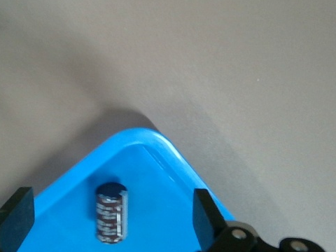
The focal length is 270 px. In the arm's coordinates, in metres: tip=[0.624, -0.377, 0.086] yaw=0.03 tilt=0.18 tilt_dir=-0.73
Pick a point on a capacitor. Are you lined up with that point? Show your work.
Capacitor: pixel (112, 213)
Where the gripper would land: (108, 162)
Offset right in the image ≈ 0.002 m
Offset up in the image ≈ -0.048 m
Image right, in the arm's axes = (cos(yaw), sin(yaw)) = (cos(0.03), sin(0.03)) = (1.000, 0.030)
Image up, in the arm's axes = (-sin(yaw), cos(yaw)) = (-0.030, 1.000)
Move = offset right × image right + offset up × image up = 0.002 × (1.000, 0.030) + (-0.048) × (-0.030, 1.000) = (0.003, -0.048) m
New position = tip + move = (0.624, -0.377) + (0.003, -0.048) = (0.627, -0.425) m
Length of the move = √(0.003² + (-0.048)²) = 0.048 m
Lined up (within 0.02 m)? 0.048 ≥ 0.02, so no
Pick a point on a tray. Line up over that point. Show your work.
Tray: pixel (174, 190)
Where the gripper would land: (108, 162)
Offset right in the image ≈ 0.065 m
Offset up in the image ≈ -0.048 m
Image right, in the arm's axes = (cos(yaw), sin(yaw)) = (cos(0.03), sin(0.03)) = (1.000, 0.030)
Image up, in the arm's axes = (-sin(yaw), cos(yaw)) = (-0.030, 1.000)
Move = offset right × image right + offset up × image up = 0.065 × (1.000, 0.030) + (-0.048) × (-0.030, 1.000) = (0.066, -0.046) m
New position = tip + move = (0.624, -0.377) + (0.066, -0.046) = (0.690, -0.423) m
Length of the move = √(0.066² + (-0.046)²) = 0.080 m
Lined up before moving (within 0.02 m)? 0.080 ≥ 0.02, so no
